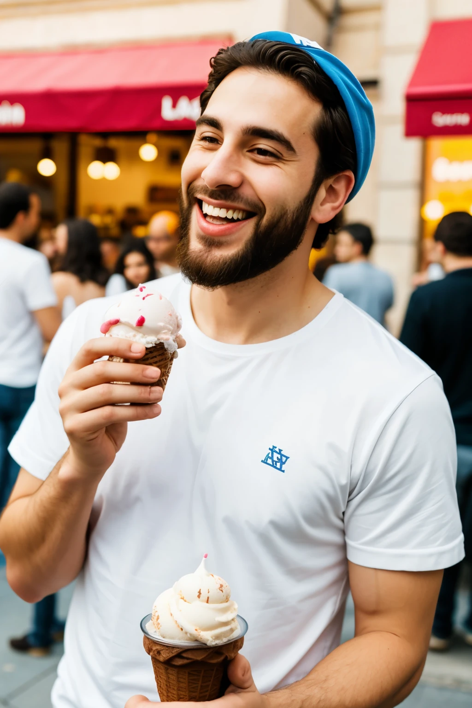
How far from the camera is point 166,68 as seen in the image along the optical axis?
7969mm

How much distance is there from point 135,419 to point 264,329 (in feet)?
1.53

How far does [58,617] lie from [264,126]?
364 centimetres

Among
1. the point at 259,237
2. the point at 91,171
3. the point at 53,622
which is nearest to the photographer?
the point at 259,237

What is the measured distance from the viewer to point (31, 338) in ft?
15.3

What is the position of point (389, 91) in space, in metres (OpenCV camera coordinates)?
(1.89, -3.23, 8.57)

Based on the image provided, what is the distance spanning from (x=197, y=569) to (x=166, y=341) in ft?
1.64

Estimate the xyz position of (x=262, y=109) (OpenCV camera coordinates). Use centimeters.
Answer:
(6, -59, 167)

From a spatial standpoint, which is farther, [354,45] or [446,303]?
[354,45]

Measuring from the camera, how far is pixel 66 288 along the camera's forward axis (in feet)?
17.9

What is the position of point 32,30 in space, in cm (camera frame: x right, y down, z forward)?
(-280, -443, 954)

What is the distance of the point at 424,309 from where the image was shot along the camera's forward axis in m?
4.30

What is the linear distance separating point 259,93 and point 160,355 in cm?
68

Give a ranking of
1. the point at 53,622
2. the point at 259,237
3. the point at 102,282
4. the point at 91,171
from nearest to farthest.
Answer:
the point at 259,237 < the point at 53,622 < the point at 102,282 < the point at 91,171

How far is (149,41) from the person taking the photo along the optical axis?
8852 millimetres

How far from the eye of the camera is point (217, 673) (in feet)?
4.27

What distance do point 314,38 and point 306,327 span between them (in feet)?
26.6

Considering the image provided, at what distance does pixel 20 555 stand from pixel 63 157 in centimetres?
1033

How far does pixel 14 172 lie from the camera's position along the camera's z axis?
37.7ft

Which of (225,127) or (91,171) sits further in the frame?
(91,171)

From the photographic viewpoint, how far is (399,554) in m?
1.52

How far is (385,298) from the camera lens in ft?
21.7

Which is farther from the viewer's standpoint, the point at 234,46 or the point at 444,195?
the point at 444,195
